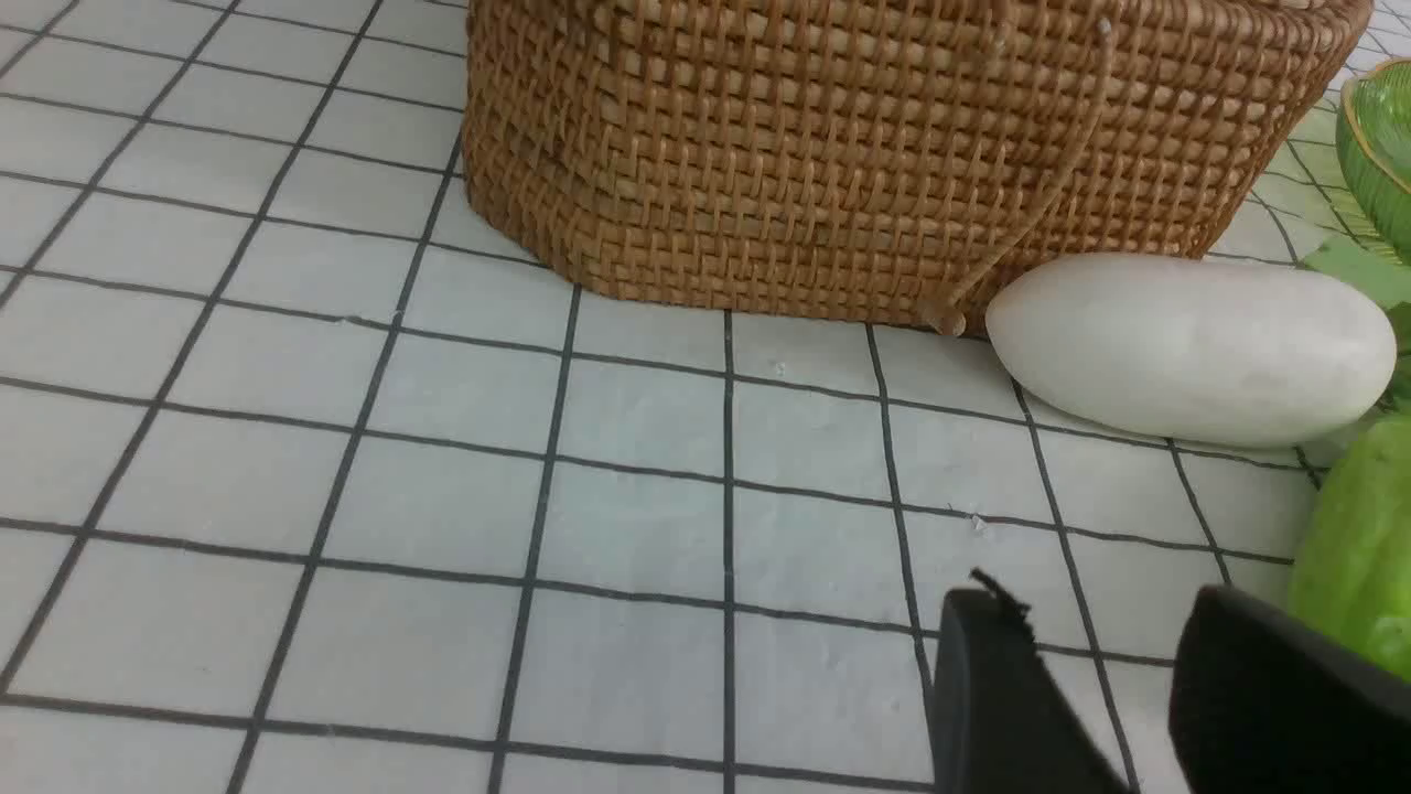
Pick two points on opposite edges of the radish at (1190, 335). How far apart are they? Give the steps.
Actual size ≈ 5.6 cm
Opposite edges: (1178, 438), (1200, 260)
Size in the image = sqrt((1200 - 1178)^2 + (438 - 260)^2) = 179 px
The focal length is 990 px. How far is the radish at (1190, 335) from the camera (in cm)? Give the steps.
Distance from the camera = focal length * actual size / size in the image = 990 * 5.6 / 179 = 31.0 cm
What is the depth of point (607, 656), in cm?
23.0
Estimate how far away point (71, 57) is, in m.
0.35
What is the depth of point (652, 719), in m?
0.22
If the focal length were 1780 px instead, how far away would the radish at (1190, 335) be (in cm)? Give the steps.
Distance from the camera = focal length * actual size / size in the image = 1780 * 5.6 / 179 = 55.7 cm
